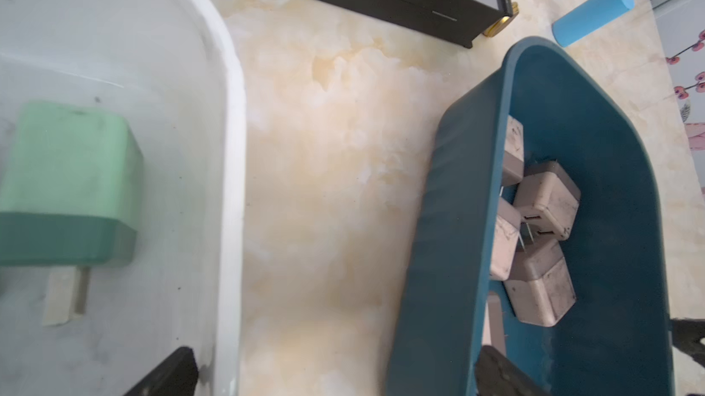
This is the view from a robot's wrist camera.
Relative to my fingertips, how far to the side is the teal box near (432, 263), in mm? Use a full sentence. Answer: The side-to-side move that centers the gripper on the teal box near (432, 263) is 50 mm right.
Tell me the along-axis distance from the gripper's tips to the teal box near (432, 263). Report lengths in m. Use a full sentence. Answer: Measured along the approach axis, the fingertips are short of the teal box near (432, 263) by 0.060 m.
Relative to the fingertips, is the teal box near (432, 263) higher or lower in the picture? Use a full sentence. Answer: The teal box near (432, 263) is higher in the picture.
